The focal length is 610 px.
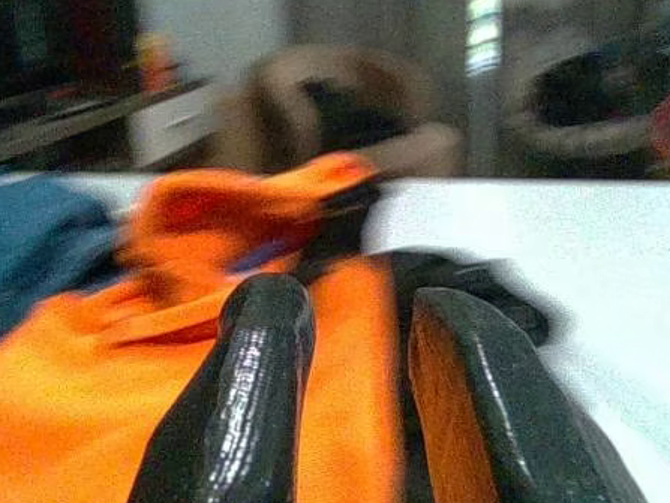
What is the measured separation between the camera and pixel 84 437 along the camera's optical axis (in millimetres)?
224

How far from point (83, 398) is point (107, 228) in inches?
5.63

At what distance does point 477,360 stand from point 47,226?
0.321 meters

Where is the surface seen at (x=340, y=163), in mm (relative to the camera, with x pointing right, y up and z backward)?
(3, 48, -333)

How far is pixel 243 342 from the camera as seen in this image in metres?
0.073

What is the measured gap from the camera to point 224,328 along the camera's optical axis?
0.079m

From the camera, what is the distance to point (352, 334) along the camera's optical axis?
276 mm

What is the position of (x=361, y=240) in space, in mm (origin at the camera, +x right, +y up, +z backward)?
(14, 6, -321)

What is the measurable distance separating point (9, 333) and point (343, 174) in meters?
0.195

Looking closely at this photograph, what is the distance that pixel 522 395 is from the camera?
0.225ft

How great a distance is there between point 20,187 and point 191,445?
0.361 metres

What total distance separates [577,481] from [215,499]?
35mm

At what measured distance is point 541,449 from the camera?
2.46 inches

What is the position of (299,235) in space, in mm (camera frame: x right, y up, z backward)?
(-19, 8, -306)

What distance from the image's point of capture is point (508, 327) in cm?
8.1

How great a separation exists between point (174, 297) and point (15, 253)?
0.118 m

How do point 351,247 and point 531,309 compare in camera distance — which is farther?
point 531,309

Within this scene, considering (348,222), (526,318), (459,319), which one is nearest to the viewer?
(459,319)

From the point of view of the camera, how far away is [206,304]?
0.882 feet

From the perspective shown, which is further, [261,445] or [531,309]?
[531,309]

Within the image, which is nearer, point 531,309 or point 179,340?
point 179,340

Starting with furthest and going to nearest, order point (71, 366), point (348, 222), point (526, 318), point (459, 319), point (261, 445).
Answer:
point (526, 318) > point (348, 222) > point (71, 366) > point (459, 319) > point (261, 445)

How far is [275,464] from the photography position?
0.062 meters
